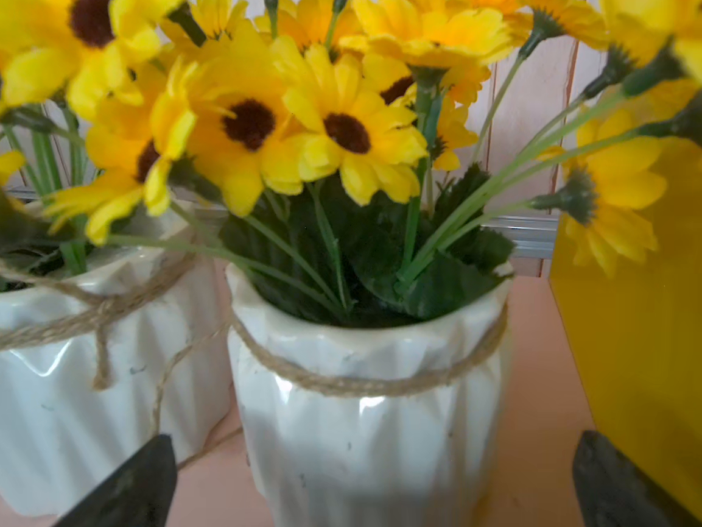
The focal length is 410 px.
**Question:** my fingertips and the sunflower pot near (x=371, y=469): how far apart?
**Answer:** 0.011 metres.

